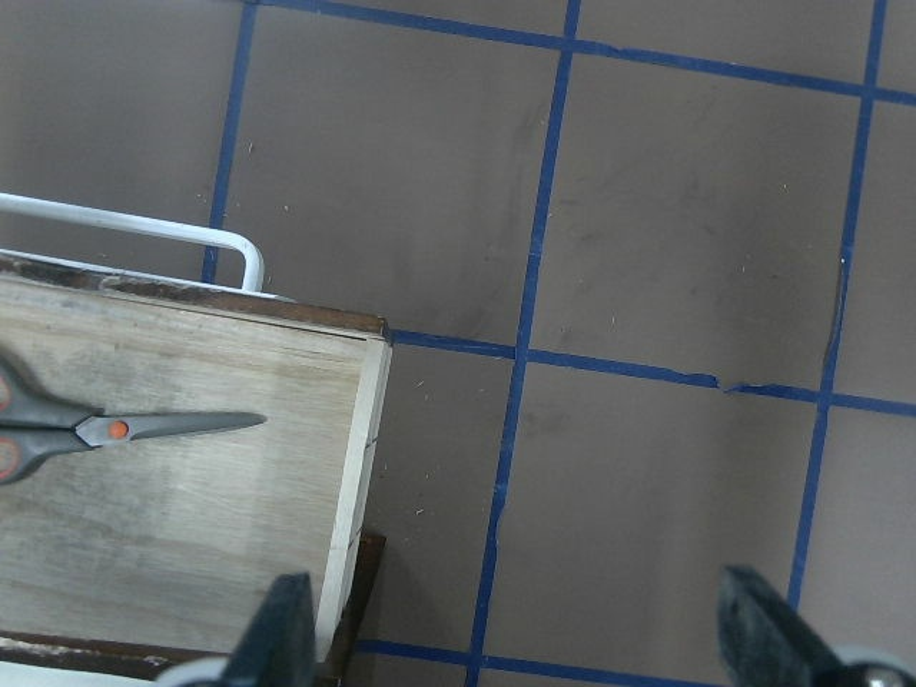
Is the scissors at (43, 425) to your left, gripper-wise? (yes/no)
yes

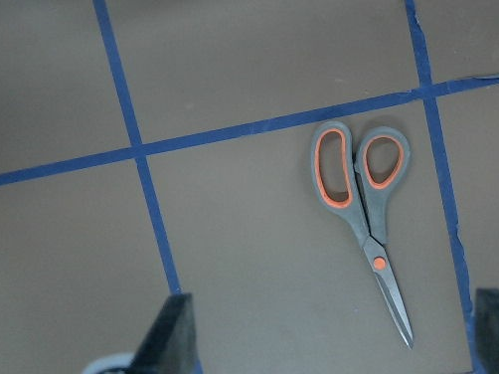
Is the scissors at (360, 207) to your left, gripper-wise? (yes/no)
no

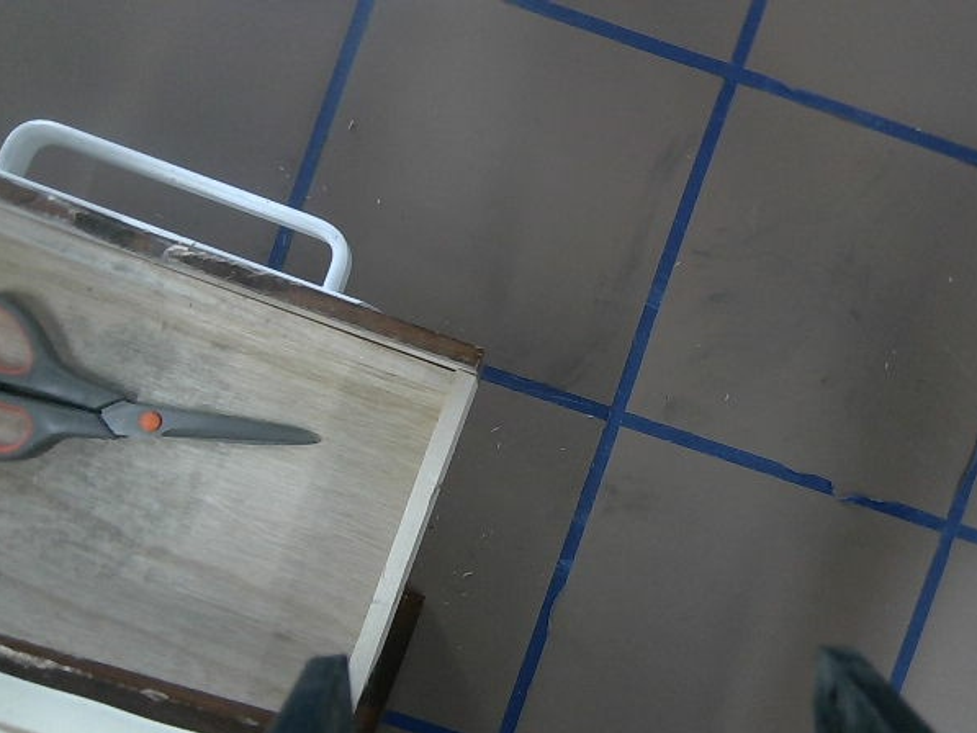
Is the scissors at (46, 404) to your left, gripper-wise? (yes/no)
yes

